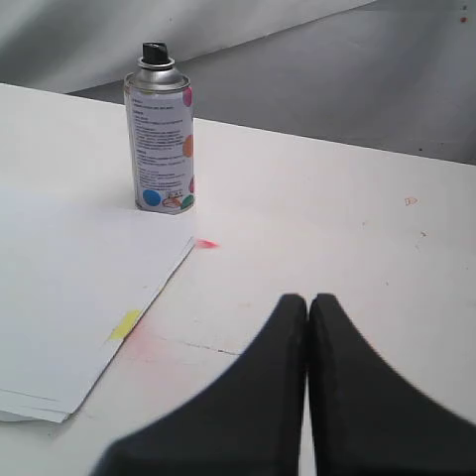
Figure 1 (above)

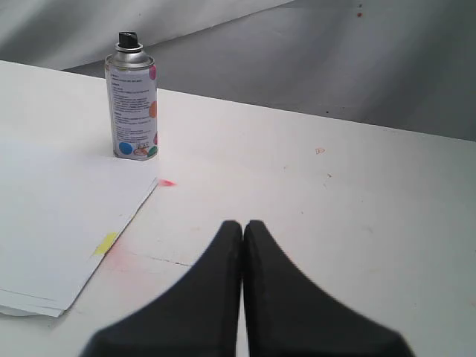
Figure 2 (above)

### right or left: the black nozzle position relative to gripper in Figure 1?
left

